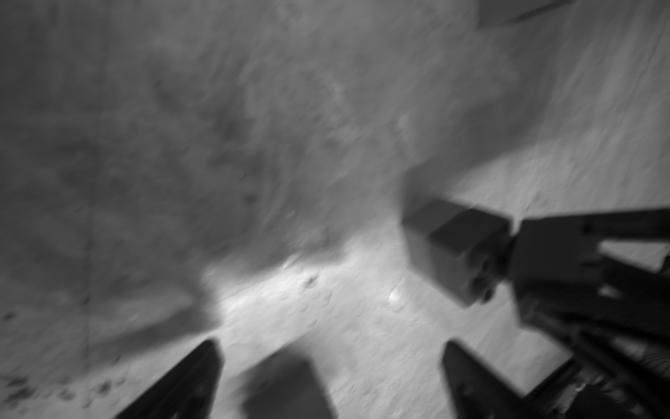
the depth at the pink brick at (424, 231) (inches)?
4.8
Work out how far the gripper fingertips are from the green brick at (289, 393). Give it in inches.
2.0
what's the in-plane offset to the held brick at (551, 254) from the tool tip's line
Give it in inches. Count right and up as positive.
[3.6, 1.2]
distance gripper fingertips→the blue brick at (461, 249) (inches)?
2.7
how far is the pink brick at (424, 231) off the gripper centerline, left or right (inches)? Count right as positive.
1.9
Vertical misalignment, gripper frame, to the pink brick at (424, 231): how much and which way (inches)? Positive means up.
1.0
